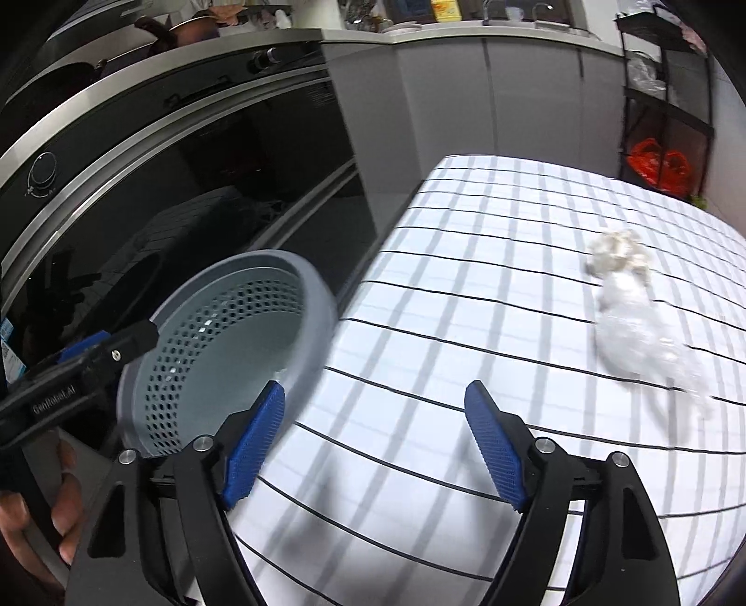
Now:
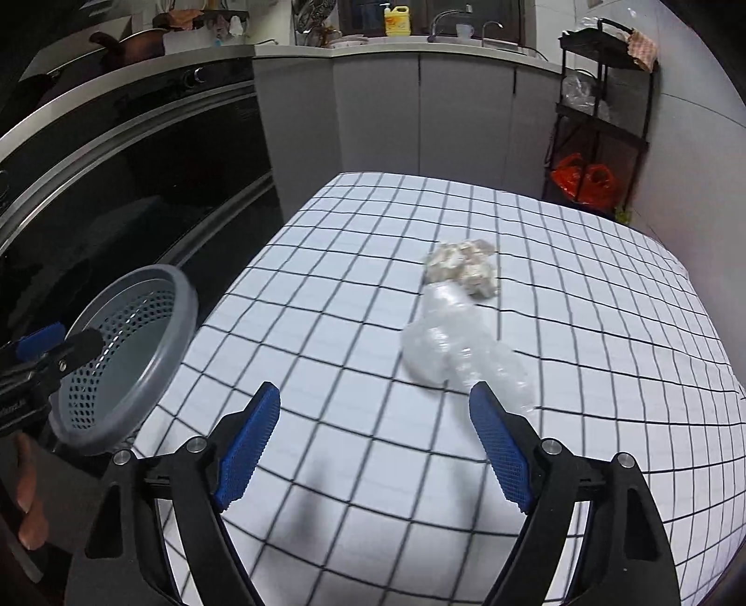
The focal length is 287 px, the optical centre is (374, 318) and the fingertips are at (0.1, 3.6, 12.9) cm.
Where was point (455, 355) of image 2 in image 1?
[657, 347]
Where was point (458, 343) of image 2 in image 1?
[654, 334]
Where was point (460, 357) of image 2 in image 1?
[662, 349]
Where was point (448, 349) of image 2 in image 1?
[650, 340]
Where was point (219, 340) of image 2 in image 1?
[378, 337]
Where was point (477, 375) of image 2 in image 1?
[679, 366]
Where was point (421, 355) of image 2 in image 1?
[625, 348]
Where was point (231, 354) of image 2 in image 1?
[399, 353]
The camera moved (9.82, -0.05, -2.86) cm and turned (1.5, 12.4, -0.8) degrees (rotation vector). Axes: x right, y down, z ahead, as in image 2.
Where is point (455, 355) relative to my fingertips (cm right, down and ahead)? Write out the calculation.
Same point in image 1: (657, 347)
Lens distortion: too large to triangulate
Depth by eye ≈ 18.2 cm
Right of the camera ≈ 5.3 cm
Down from the camera ≈ 2.5 cm
Offset = (right, down, depth) - fingertips = (5.3, 2.5, 18.2) - (0.1, 3.6, 12.9) = (5.2, -1.1, 5.3) cm
If I closed now, would that point be between the fingertips? no
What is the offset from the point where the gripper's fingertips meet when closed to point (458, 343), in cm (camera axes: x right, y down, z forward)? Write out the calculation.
Same point in image 1: (654, 334)
Lens distortion: too large to triangulate
Depth by eye ≈ 18.5 cm
Right of the camera ≈ 5.6 cm
Down from the camera ≈ 1.7 cm
Offset = (right, down, depth) - fingertips = (5.6, 1.7, 18.5) - (0.1, 3.6, 12.9) = (5.5, -1.9, 5.6) cm
If I closed now, would that point be between the fingertips? no
